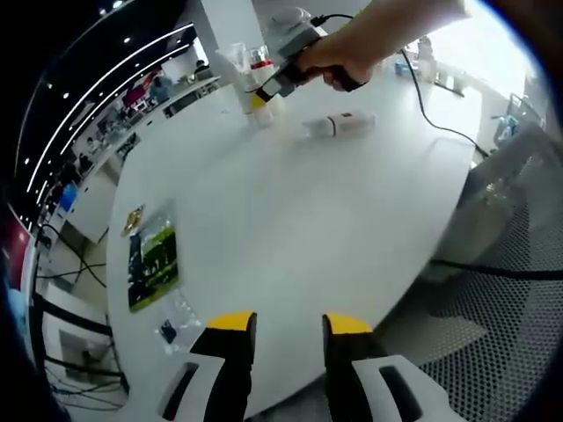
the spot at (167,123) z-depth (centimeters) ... 65.4
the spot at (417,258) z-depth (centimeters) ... 13.9
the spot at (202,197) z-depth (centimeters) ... 24.3
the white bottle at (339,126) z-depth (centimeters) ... 24.1
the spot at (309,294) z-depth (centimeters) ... 14.7
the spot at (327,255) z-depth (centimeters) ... 16.2
